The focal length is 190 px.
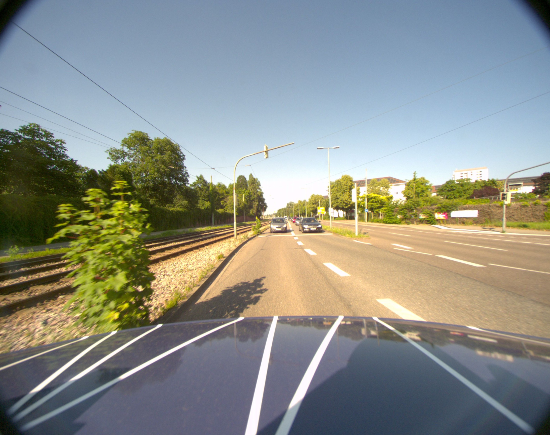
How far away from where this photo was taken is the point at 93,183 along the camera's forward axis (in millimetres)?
16426

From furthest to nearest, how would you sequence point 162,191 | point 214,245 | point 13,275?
point 162,191, point 214,245, point 13,275

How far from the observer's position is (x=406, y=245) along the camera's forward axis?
1014 cm

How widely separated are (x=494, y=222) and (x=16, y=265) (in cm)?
3440

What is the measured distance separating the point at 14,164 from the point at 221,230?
18051mm

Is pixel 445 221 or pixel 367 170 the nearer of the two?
pixel 445 221

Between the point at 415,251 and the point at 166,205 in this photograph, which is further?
the point at 166,205

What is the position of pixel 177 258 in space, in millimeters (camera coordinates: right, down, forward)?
(-4248, 1659, 8327)

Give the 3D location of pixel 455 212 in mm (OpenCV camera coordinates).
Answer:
(20929, -774, 22475)

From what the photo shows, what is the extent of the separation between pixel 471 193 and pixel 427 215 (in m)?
40.5

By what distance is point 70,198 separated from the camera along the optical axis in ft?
52.1

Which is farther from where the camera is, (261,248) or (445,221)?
(445,221)

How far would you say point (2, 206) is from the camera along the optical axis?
10.5 metres

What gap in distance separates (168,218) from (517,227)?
120 ft

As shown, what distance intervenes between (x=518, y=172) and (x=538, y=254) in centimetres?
1121

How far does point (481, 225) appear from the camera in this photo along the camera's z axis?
66.8 ft

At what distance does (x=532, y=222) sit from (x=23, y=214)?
39.4 meters

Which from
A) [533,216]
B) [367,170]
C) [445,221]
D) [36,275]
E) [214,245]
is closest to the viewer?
[36,275]

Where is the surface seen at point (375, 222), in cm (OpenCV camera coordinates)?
(1873, 59, 3638)

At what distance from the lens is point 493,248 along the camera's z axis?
352 inches

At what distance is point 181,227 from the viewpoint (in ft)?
93.2

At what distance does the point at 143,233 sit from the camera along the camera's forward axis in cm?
2043

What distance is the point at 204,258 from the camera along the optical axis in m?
8.02
